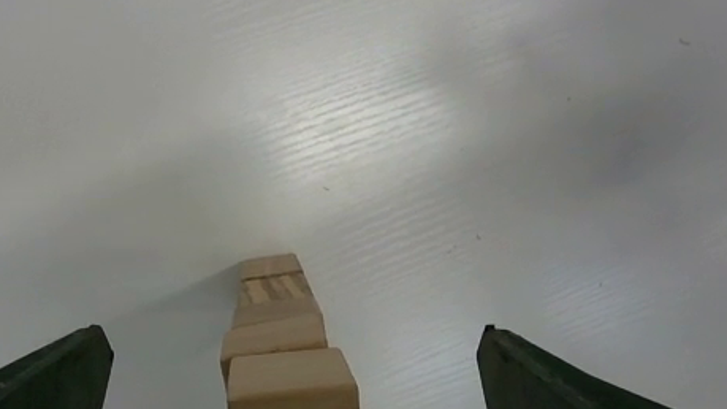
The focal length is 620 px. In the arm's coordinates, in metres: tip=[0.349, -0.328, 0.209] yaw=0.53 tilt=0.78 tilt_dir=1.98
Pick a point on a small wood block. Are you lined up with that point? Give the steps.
Small wood block: at (266, 265)
Going straight down, the gripper lands at: (276, 299)
Error right in the picture: about 0.002 m
Error up in the picture: about 0.001 m
Picture right, in the arm's axes = (cos(yaw), sin(yaw)) = (cos(0.53), sin(0.53)) = (0.863, 0.506)
Picture up, in the arm's axes = (-sin(yaw), cos(yaw)) = (-0.506, 0.863)
Move = error right * picture right + error up * picture up = 0.002 * (0.863, 0.506) + 0.001 * (-0.506, 0.863) = (0.001, 0.002) m
Goal = tip + move = (0.349, -0.328) + (0.001, 0.002) = (0.350, -0.326) m
Distance to move = sqrt(0.001^2 + 0.002^2) = 0.002 m
Lined up (within 0.02 m)? 0.002 < 0.02, so yes
